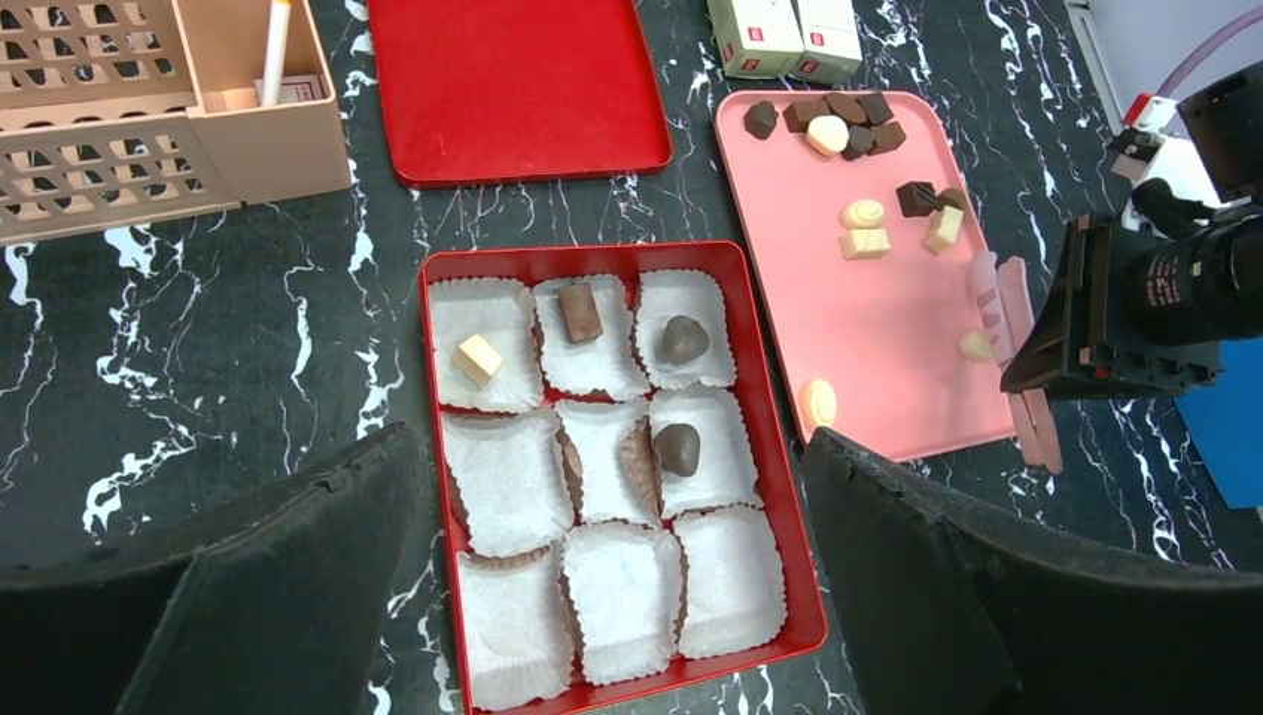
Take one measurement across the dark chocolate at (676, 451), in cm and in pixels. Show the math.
Physical size ≈ 3.1 cm
Endpoints: (676, 423), (676, 474)
Apparent size = 474 - 423 = 51 px
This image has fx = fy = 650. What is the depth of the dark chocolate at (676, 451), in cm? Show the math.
Distance from the camera = focal length * physical size / apparent size = 650 * 3.1 / 51 = 39.5 cm
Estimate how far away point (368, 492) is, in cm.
12.0
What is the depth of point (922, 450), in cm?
47.5
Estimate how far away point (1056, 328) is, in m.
0.40
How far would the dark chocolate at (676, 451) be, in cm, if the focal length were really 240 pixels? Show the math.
Distance from the camera = focal length * physical size / apparent size = 240 * 3.1 / 51 = 14.6 cm
